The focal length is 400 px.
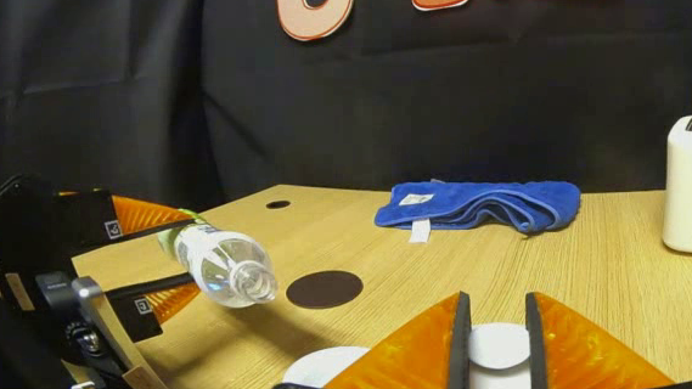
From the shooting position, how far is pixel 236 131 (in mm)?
1054

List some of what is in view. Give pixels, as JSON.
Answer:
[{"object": "white lid", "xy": [500, 345]}]

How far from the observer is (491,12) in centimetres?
49.3

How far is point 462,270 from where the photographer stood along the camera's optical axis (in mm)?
434

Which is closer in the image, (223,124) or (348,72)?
(348,72)

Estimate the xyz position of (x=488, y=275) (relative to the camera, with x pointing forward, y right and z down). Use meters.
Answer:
(0.407, 0.152, 0.108)

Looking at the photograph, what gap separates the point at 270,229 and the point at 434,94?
1.333ft

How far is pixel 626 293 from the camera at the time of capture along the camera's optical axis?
283 millimetres

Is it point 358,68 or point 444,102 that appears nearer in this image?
point 444,102

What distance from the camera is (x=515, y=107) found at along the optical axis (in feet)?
1.775

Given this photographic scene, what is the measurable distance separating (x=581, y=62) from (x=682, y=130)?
208 mm

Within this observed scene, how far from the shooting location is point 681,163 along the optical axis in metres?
0.269

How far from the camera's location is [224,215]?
84.1cm

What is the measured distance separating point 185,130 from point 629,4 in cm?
108.4

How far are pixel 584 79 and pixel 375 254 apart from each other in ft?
1.359

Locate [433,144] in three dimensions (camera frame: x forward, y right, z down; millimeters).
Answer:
(674, 157, -103)

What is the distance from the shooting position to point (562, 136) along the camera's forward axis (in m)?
0.511

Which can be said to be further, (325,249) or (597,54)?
(325,249)
